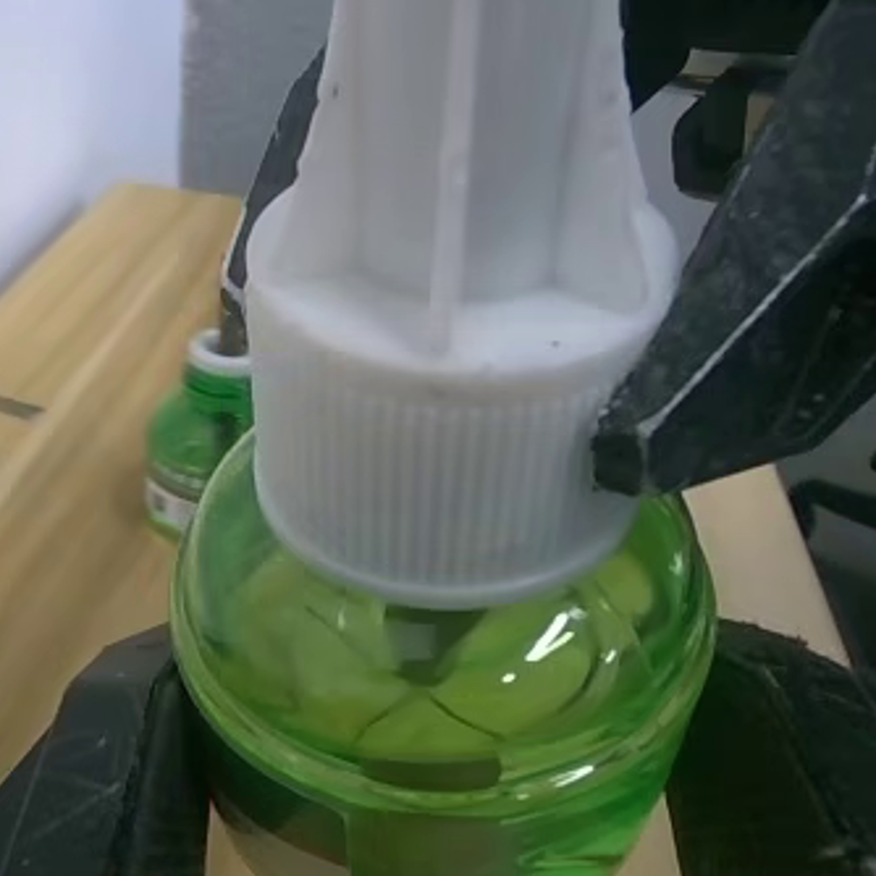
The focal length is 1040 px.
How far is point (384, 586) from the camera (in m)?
0.064
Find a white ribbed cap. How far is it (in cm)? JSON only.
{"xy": [465, 260], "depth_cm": 5.6}
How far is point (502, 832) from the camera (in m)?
0.073
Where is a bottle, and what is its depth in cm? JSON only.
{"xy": [203, 415], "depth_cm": 28.5}
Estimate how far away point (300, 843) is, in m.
0.077
